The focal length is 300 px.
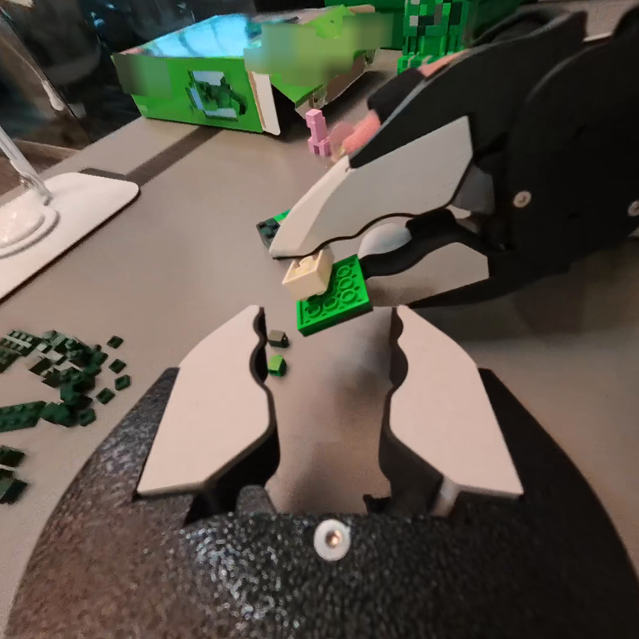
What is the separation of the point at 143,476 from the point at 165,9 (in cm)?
391.6

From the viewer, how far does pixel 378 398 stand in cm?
16.6

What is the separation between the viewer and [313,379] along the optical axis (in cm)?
18.0

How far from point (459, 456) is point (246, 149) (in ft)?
1.374

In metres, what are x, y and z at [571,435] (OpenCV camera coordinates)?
(0.121, 0.056, 0.139)

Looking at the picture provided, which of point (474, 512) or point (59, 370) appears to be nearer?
point (474, 512)

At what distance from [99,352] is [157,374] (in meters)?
0.052

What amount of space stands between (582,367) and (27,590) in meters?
0.218

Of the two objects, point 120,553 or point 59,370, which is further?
point 59,370

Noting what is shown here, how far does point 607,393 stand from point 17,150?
54.9 cm

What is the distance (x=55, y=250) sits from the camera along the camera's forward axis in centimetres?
30.4

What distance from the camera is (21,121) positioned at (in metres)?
2.930

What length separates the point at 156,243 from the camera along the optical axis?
0.293m

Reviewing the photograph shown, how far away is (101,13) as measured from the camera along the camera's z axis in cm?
255.6

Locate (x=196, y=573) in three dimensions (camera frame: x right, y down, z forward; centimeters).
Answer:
(-1.8, 3.9, 4.5)

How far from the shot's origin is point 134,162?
0.415 meters

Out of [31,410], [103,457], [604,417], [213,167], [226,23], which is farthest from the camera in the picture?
[226,23]

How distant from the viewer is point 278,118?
377 millimetres

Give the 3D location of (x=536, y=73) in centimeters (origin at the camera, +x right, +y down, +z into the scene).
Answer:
(6.5, -7.3, 9.1)

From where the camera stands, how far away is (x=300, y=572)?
44mm

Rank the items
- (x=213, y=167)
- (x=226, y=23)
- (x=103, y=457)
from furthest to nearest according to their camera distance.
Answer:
(x=226, y=23), (x=213, y=167), (x=103, y=457)

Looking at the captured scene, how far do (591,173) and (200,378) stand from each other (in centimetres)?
14.6
